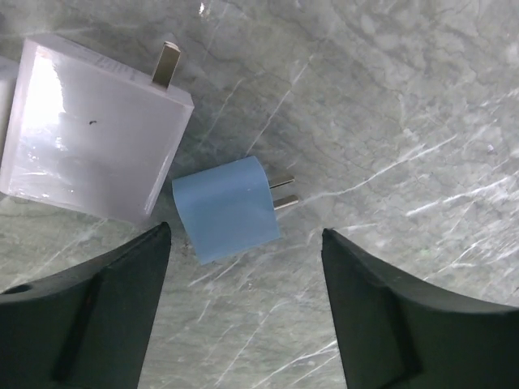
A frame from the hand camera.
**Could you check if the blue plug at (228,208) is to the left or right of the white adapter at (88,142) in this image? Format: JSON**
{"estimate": "right"}

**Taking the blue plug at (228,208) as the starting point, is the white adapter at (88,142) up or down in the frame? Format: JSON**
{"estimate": "up"}

